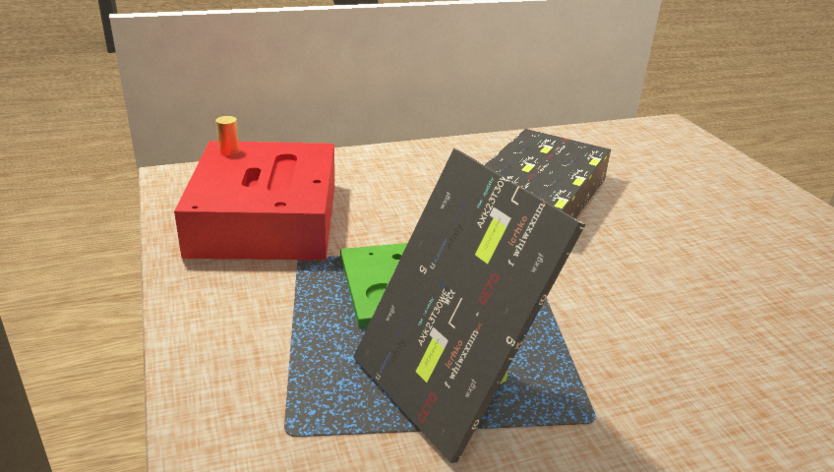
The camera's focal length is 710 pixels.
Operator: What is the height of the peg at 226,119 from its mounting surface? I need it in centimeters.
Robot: 4.5 cm.
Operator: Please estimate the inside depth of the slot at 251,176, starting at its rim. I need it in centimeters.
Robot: 1.7 cm.
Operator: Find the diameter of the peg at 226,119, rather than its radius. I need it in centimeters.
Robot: 2.6 cm.
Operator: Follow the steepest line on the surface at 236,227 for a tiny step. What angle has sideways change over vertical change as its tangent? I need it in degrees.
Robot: 0 degrees.
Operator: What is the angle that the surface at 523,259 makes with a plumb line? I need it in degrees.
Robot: 28 degrees.
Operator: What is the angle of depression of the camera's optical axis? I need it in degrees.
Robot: 32 degrees.
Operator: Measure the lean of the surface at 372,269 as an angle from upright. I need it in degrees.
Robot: 90 degrees.
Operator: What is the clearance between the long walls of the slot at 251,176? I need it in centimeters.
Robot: 1.9 cm.
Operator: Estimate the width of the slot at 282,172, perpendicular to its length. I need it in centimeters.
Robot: 2.8 cm.
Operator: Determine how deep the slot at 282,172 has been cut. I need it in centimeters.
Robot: 0.8 cm.
